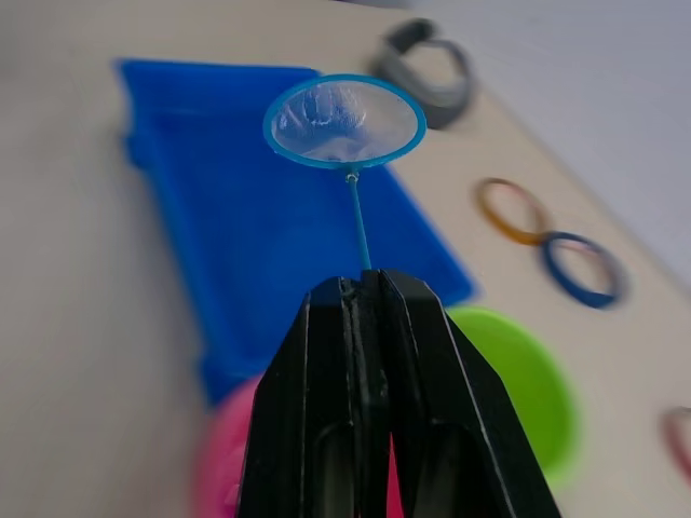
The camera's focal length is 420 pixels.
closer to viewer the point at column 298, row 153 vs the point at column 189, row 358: the point at column 298, row 153
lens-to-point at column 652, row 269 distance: 509 millimeters
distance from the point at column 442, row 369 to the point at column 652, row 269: 573 millimeters
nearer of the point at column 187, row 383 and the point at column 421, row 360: the point at column 421, row 360
